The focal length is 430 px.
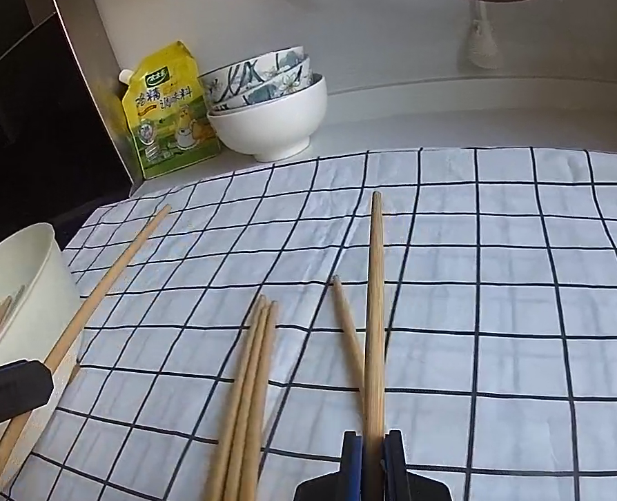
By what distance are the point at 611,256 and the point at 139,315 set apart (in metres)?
0.338

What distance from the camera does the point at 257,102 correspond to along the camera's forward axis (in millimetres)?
416

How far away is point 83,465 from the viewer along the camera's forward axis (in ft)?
0.681

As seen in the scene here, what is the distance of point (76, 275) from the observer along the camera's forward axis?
412mm

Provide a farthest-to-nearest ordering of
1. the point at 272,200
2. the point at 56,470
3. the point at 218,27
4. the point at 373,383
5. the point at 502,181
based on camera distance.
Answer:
the point at 218,27 > the point at 272,200 > the point at 502,181 > the point at 56,470 > the point at 373,383

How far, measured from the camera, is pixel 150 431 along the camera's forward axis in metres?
0.214

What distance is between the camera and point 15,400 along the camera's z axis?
128 millimetres

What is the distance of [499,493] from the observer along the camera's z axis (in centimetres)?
13.5

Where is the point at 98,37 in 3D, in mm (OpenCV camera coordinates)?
(-301, -318, 495)

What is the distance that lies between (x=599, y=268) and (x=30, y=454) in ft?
1.312

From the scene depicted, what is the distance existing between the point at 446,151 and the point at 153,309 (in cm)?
26.6

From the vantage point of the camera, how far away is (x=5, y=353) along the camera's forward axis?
0.672 feet

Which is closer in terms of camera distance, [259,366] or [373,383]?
[373,383]

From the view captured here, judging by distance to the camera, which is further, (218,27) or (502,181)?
(218,27)

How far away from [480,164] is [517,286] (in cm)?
13.5

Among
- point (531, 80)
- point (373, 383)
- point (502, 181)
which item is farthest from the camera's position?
point (531, 80)

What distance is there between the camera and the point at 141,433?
0.704 ft

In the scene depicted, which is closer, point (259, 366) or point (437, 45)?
point (259, 366)

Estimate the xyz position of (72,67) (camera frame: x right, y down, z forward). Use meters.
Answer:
(-0.313, -0.259, 0.463)

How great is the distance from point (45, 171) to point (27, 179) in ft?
0.167

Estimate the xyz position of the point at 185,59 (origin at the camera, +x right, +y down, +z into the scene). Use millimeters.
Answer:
(-171, -267, 523)

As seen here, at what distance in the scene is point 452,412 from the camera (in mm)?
173

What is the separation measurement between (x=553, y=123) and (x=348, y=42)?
259mm
